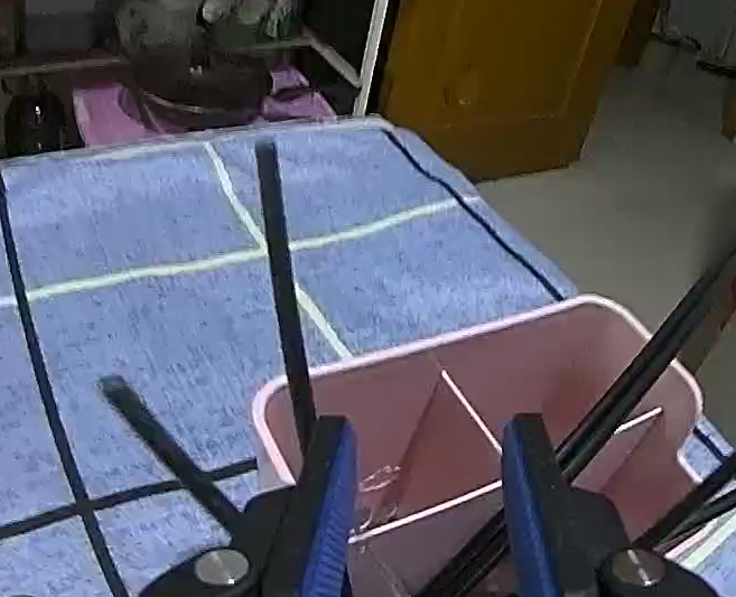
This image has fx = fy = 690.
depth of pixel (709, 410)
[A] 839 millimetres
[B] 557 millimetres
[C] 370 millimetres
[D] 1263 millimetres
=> D
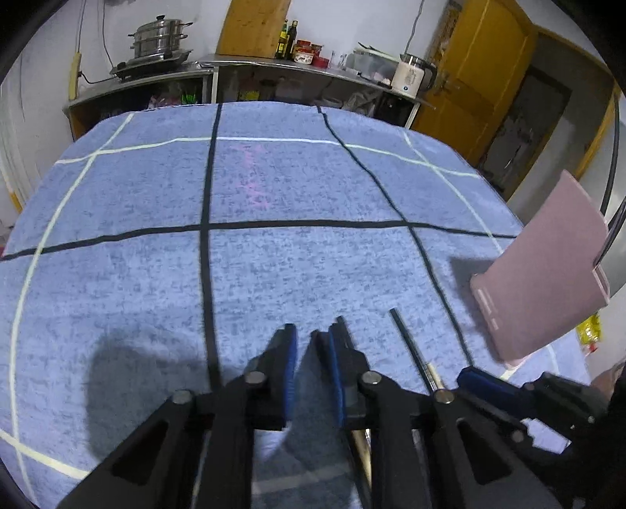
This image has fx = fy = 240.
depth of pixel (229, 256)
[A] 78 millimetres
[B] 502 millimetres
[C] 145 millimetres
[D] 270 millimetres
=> C
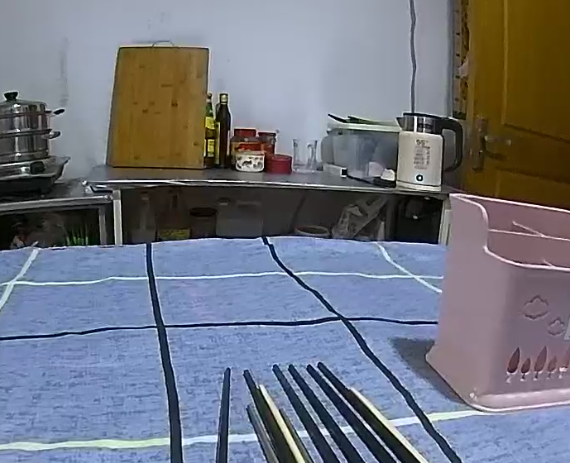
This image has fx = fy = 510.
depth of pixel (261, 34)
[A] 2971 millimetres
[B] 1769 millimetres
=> B
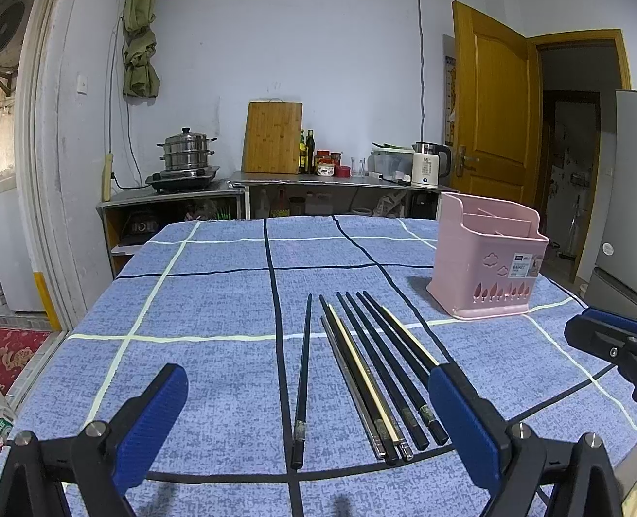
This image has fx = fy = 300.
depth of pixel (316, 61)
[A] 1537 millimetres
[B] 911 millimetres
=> A
